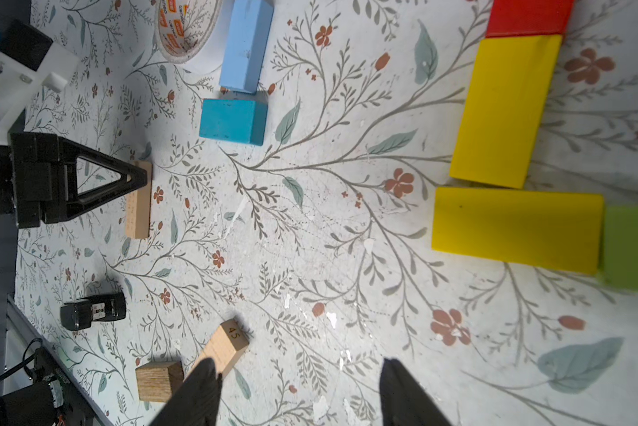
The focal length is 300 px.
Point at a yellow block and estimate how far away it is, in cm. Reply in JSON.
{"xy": [514, 64], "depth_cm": 13.1}
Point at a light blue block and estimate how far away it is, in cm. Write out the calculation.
Location: (251, 11)
Opposite edges: (227, 40), (265, 48)
Span in pixels = √((265 - 227)² + (48 - 40)²) = 39 px
Physical span ≈ 3.1 cm
Depth = focal length × physical span / span in pixels = 300 × 3.1 / 39 = 23.8 cm
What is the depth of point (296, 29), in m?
0.215
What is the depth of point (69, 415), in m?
0.411
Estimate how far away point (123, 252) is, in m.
0.354
